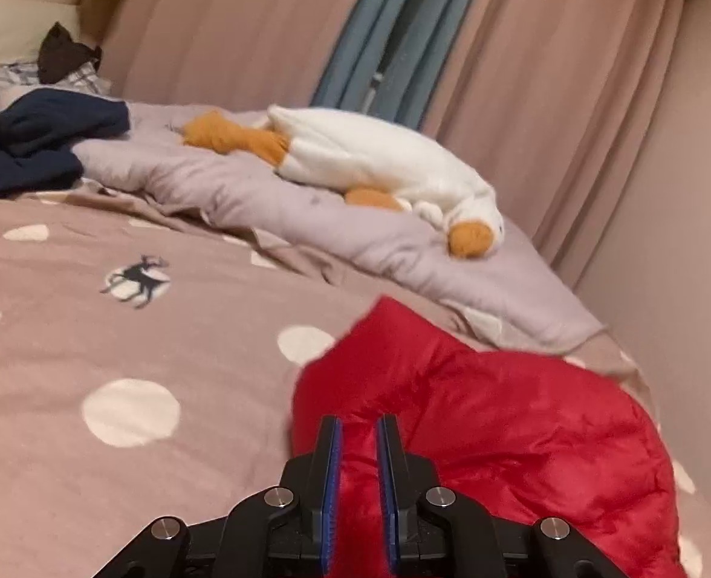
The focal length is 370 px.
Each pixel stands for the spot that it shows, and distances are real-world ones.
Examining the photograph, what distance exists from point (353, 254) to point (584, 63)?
4.470 feet

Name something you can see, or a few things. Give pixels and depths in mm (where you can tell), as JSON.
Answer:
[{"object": "dotted pink-brown bedspread", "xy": [61, 339], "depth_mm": 238}, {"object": "white goose plush", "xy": [393, 158], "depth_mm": 709}, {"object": "red puffer jacket", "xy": [514, 430]}, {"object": "lilac quilt", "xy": [303, 218], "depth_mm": 510}, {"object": "navy garment", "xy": [43, 146]}]

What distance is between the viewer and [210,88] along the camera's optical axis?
4.011ft

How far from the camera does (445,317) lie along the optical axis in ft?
1.71

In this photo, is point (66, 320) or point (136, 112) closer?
point (66, 320)

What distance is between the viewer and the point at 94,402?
206mm

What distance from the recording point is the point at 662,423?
75.7 cm

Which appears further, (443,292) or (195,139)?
(195,139)

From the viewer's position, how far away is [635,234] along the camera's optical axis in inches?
45.45

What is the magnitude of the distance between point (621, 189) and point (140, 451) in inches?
68.40

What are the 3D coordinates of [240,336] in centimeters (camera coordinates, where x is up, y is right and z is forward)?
(-4.3, -10.9, 34.1)

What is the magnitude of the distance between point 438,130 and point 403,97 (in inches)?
6.80

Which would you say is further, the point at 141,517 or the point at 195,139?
the point at 195,139

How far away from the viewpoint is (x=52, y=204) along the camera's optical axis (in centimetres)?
42.4

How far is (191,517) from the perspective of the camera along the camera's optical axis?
0.17 m

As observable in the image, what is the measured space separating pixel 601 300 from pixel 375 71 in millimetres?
1225

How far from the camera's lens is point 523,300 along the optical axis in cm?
61.5

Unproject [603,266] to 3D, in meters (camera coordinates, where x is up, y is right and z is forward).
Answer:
(0.122, 1.023, 1.308)
